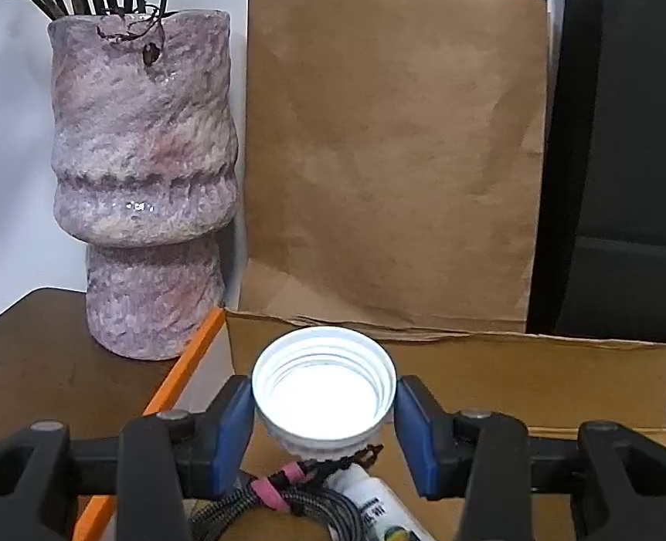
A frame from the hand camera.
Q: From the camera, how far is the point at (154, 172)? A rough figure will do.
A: 34 centimetres
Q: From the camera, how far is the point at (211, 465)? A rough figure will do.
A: 10 centimetres
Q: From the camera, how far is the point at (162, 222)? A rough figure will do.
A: 35 centimetres
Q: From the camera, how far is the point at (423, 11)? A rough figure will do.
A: 34 centimetres
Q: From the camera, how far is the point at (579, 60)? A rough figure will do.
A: 31 centimetres
